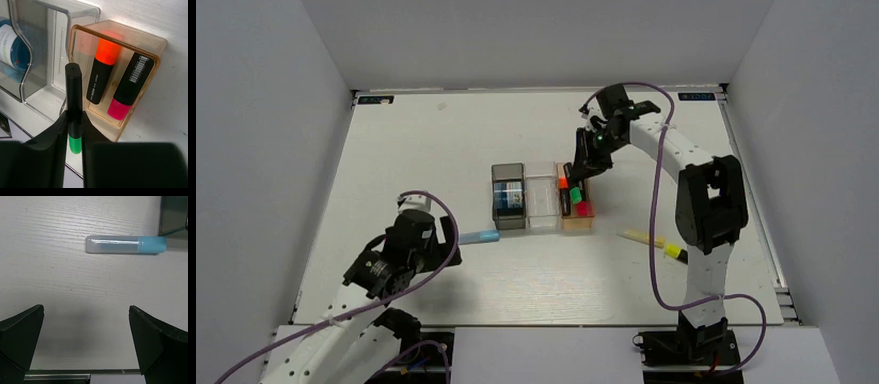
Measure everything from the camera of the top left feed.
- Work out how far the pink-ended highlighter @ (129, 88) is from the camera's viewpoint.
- Its depth is about 18.9 centimetres.
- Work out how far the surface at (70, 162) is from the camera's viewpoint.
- Its depth is about 41.1 centimetres.
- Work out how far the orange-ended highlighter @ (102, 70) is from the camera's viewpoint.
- Its depth is about 19.5 centimetres.
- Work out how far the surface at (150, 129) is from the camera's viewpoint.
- Its depth is about 22.5 centimetres.
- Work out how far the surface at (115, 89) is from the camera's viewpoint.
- Its depth is about 22.2 centimetres.
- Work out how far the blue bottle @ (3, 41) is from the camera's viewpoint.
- Its depth is about 19.4 centimetres.
